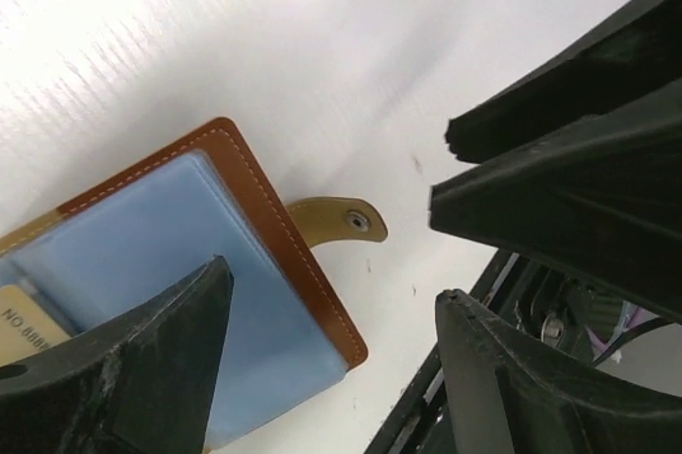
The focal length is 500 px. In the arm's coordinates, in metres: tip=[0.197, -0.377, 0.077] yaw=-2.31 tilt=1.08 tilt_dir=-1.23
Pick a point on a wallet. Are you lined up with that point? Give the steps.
Wallet: at (196, 201)
Going straight down, the gripper lands at: (291, 295)
Error right in the picture ≈ -0.030 m
Error up in the picture ≈ 0.030 m
Picture right, in the arm's axes = (cos(yaw), sin(yaw)) = (cos(-2.31), sin(-2.31)) = (-0.674, -0.739)
Picture up, in the arm's axes = (-sin(yaw), cos(yaw)) = (0.739, -0.674)
Move = error right × picture right + error up × picture up = -0.030 × (-0.674, -0.739) + 0.030 × (0.739, -0.674) = (0.042, 0.002) m
New position = tip + move = (0.197, -0.377) + (0.042, 0.002) = (0.239, -0.375) m
Distance to move = √(0.042² + 0.002²) = 0.042 m
Lined up (within 0.02 m)? 0.042 ≥ 0.02, so no
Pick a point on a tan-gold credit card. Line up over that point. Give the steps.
Tan-gold credit card: at (4, 328)
Going straight down, the gripper lands at: (291, 295)
Error right in the picture ≈ -0.077 m
Error up in the picture ≈ -0.006 m
Picture right, in the arm's axes = (cos(yaw), sin(yaw)) = (cos(-2.31), sin(-2.31)) = (-0.674, -0.739)
Picture up, in the arm's axes = (-sin(yaw), cos(yaw)) = (0.739, -0.674)
Move = error right × picture right + error up × picture up = -0.077 × (-0.674, -0.739) + (-0.006) × (0.739, -0.674) = (0.047, 0.061) m
New position = tip + move = (0.197, -0.377) + (0.047, 0.061) = (0.244, -0.316) m
Distance to move = √(0.047² + 0.061²) = 0.077 m
Lined up before moving (within 0.02 m)? 0.077 ≥ 0.02, so no
